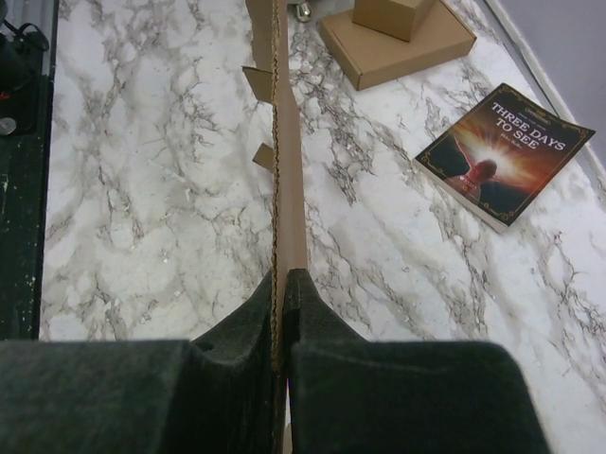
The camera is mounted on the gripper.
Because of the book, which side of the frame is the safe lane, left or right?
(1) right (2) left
2
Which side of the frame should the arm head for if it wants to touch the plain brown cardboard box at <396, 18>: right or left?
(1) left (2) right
2
